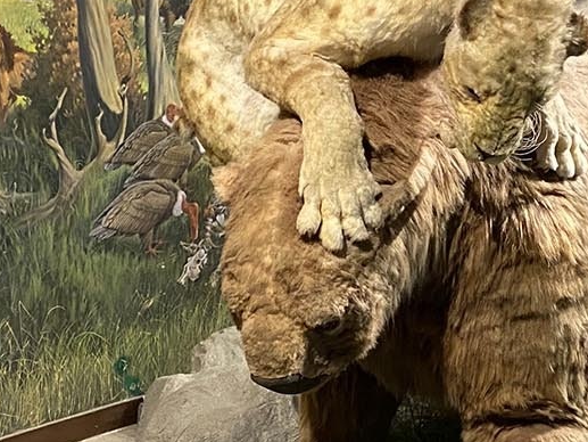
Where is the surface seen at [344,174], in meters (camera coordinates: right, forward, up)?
(0.08, 1.85, 0.07)

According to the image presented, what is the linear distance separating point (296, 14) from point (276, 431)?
1.93 m

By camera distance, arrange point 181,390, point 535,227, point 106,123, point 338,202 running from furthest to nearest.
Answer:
point 106,123 > point 181,390 > point 535,227 > point 338,202

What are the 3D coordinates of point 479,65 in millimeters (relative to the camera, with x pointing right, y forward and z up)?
(301, 1932, 251)

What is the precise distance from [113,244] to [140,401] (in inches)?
27.7

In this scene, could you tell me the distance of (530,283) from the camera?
229 centimetres

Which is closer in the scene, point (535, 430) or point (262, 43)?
point (262, 43)

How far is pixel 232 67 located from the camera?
227 cm

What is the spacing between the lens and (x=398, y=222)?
1.99m

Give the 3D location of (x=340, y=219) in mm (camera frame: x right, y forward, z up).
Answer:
(73, 1841, 2)

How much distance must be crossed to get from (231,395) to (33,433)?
128 cm

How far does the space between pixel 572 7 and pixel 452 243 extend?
0.54 metres

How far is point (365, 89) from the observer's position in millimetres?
2038

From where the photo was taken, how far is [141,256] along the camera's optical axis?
17.6ft

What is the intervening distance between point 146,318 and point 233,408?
164 cm

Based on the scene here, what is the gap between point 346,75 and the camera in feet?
6.41

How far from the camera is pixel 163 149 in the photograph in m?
5.46

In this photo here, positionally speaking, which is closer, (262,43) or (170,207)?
(262,43)

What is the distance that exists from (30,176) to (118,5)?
0.88 meters

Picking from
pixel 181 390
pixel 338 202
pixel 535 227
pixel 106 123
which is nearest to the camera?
pixel 338 202

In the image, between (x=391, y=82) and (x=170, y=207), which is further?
(x=170, y=207)

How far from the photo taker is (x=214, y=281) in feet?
18.2

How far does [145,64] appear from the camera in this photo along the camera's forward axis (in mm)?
5376
